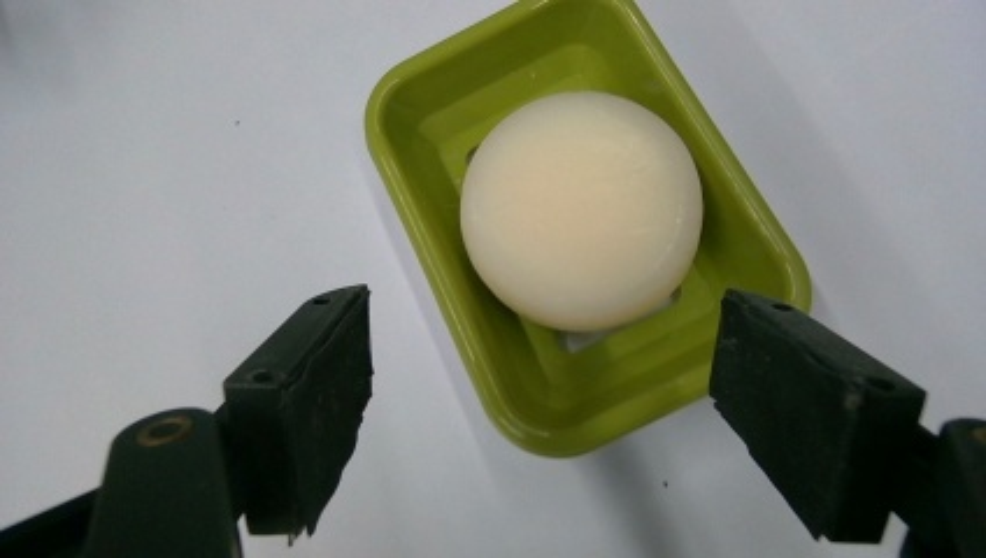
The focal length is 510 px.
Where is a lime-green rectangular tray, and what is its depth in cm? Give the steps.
Pixel: (566, 398)
Endpoints: (433, 291), (722, 140)
Apparent size = sqrt((722 - 433)^2 + (291 - 140)^2) = 326 px
Actual size: about 8.9 cm
Depth = focal length * actual size / apparent size = 510 * 8.9 / 326 = 13.9 cm
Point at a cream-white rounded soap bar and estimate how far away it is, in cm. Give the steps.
Pixel: (584, 189)
Endpoints: (461, 211), (701, 211)
Apparent size = 701 - 461 = 240 px
Actual size: about 6.2 cm
Depth = focal length * actual size / apparent size = 510 * 6.2 / 240 = 13.2 cm
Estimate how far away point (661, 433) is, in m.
0.158
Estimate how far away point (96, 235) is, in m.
0.205
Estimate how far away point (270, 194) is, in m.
0.196
